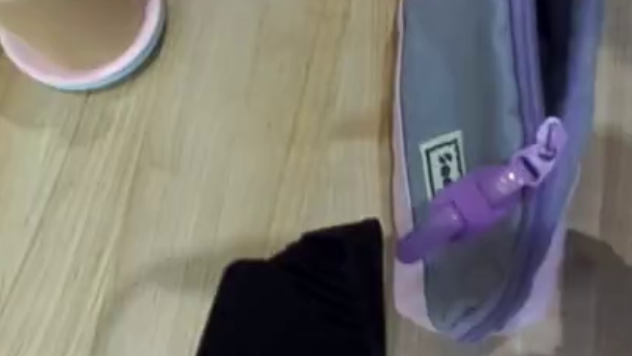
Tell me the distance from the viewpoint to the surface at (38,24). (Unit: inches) It's roughly 10.1 in from the lens.
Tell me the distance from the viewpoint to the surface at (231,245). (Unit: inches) It's roughly 10.9 in from the lens.
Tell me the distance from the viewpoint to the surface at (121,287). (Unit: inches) It's roughly 10.9 in from the lens.
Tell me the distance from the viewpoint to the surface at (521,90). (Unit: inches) It's roughly 7.1 in from the lens.
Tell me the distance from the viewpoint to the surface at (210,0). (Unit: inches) It's roughly 12.3 in from the lens.
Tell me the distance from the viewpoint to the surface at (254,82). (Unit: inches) It's roughly 11.7 in from the lens.
